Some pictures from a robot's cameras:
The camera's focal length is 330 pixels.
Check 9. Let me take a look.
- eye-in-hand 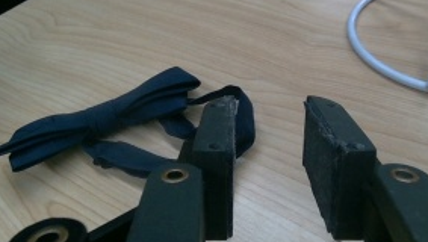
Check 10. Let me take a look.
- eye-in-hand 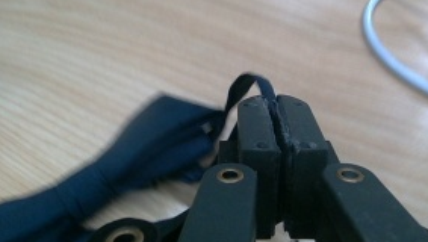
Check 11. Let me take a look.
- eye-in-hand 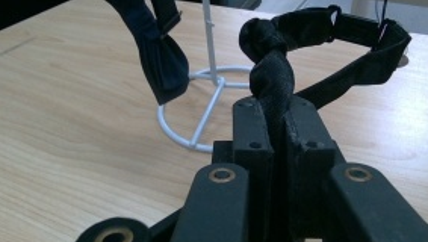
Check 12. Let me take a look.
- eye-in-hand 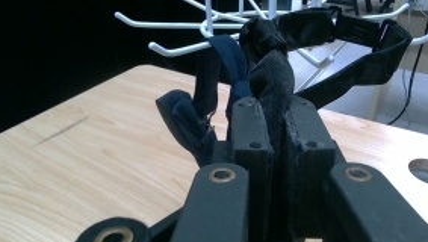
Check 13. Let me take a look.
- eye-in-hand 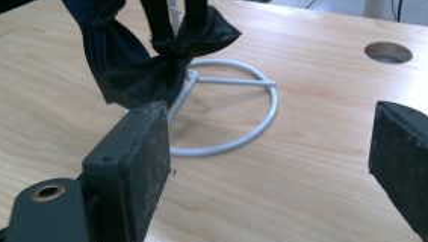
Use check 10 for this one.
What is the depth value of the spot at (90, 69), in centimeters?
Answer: 19.8
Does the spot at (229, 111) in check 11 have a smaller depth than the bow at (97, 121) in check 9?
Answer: nope
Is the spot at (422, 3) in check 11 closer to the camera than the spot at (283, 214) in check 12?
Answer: nope
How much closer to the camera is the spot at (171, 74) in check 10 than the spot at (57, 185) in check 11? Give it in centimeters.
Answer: 8.6
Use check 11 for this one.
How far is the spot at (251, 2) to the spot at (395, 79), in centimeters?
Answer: 179.0
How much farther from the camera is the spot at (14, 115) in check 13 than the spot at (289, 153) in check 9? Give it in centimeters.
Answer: 14.9
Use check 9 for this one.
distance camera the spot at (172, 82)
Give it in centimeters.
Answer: 19.6
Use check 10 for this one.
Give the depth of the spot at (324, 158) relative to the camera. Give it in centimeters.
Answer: 7.6
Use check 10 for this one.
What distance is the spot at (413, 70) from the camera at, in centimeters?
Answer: 16.9
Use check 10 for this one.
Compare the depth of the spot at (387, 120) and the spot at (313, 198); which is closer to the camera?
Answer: spot at (313, 198)
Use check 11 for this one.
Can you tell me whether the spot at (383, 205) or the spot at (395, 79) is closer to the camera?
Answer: spot at (383, 205)
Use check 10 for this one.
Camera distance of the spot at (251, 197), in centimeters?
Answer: 6.5
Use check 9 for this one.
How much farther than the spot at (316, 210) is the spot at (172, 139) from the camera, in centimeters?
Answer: 4.8
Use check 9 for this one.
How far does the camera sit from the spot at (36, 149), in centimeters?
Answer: 18.8
